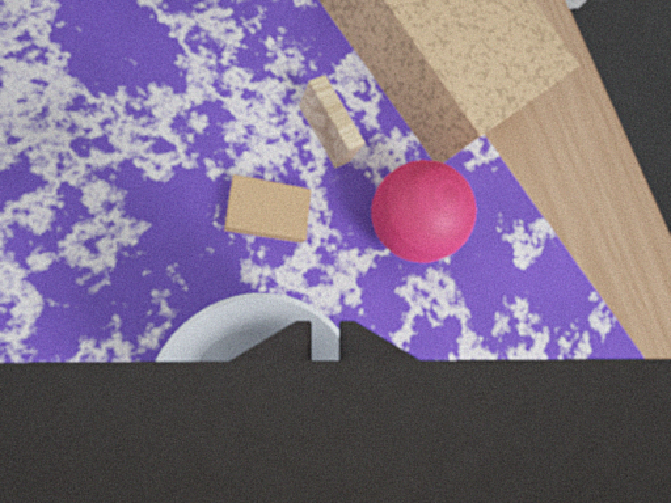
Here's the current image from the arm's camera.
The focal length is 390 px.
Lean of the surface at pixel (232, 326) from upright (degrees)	16 deg
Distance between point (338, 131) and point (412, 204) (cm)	7.1 centimeters
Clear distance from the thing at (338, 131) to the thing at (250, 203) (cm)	3.0 centimeters
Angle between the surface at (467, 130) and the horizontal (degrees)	89 deg
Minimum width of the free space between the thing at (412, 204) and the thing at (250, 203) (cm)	4.1 centimeters
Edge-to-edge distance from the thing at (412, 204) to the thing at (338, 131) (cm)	2.6 centimeters
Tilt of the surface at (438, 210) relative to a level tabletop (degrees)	22 deg
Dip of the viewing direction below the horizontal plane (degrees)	69 deg
